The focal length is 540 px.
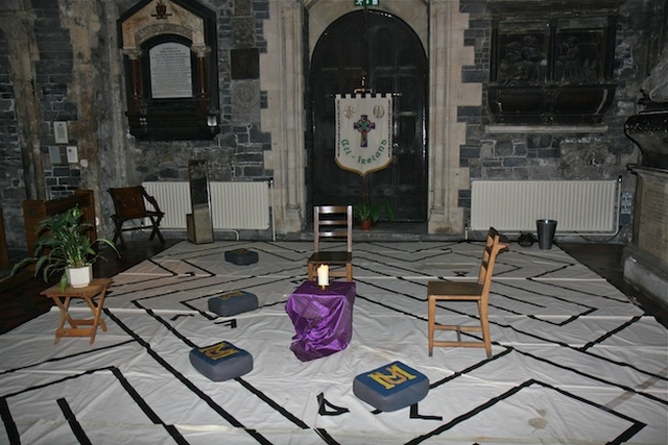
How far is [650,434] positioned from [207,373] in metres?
2.25

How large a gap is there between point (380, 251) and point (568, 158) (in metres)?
2.68

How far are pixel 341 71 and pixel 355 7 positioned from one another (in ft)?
2.77

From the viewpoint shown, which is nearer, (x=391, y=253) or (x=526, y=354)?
(x=526, y=354)

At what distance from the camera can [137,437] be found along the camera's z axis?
2.51 metres

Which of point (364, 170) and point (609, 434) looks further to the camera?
point (364, 170)

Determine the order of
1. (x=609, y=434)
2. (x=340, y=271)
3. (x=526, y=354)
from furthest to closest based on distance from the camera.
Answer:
1. (x=340, y=271)
2. (x=526, y=354)
3. (x=609, y=434)

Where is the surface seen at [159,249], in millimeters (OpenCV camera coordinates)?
(-2132, 331, 6625)

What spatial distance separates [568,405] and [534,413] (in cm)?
20

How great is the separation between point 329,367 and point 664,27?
5.55m

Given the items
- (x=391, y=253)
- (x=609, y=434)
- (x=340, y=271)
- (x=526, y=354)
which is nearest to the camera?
(x=609, y=434)

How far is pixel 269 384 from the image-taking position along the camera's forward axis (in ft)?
9.88

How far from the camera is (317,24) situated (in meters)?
7.45

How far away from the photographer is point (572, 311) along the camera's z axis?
13.6ft

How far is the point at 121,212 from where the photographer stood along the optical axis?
662 centimetres

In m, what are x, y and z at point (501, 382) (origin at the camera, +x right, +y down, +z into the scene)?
(0.92, 0.88, 2.98)

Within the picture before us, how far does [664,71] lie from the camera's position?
4.44 meters

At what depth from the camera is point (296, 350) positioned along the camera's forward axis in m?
3.39

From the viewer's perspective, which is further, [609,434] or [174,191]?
[174,191]

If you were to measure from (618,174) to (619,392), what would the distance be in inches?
179

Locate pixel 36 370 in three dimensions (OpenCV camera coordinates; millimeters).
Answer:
(-1765, 878, 3217)

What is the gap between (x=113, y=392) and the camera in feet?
9.62

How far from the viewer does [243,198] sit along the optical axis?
7.17 m
